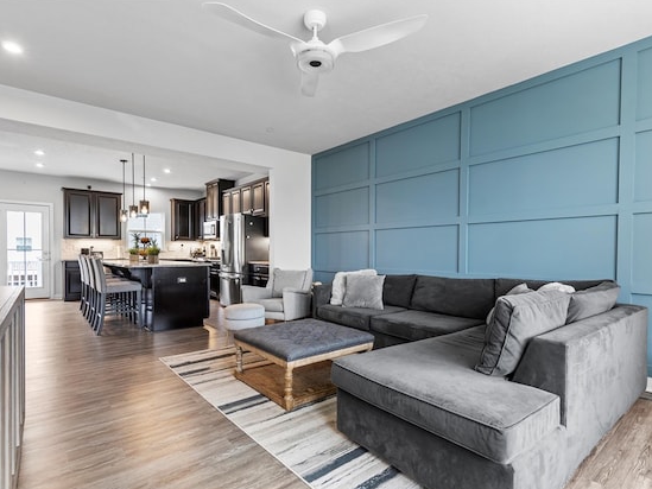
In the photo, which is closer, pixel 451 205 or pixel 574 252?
pixel 574 252

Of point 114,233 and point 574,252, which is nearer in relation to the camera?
point 574,252

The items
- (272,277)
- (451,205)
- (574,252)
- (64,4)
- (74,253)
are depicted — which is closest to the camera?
(64,4)

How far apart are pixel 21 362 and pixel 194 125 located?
3.45 m

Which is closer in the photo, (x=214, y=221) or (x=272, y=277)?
(x=272, y=277)

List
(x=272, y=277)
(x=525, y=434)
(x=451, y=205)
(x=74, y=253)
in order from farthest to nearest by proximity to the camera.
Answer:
(x=74, y=253) > (x=272, y=277) > (x=451, y=205) > (x=525, y=434)

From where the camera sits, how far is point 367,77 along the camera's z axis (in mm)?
3480

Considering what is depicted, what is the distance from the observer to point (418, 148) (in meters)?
4.56

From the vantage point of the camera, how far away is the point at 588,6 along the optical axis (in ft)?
8.08

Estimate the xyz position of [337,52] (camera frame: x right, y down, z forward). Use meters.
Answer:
(0.08, -1.29, 2.43)

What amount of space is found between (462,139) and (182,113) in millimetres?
3299

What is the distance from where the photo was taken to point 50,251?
8.07 m

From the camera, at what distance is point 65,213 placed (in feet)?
26.6

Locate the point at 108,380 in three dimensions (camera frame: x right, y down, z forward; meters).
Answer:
(-1.88, 1.18, 3.14)

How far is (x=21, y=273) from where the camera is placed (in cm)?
779

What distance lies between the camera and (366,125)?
4826 millimetres

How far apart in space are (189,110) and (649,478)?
495 centimetres

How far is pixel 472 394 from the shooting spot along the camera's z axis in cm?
163

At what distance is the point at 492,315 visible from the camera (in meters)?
1.96

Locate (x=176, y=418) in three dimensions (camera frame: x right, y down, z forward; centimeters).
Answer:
(-101, 118, 246)

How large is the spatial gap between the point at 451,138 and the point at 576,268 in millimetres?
1923

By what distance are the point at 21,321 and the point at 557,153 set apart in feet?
14.1

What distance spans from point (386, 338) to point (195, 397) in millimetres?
1820
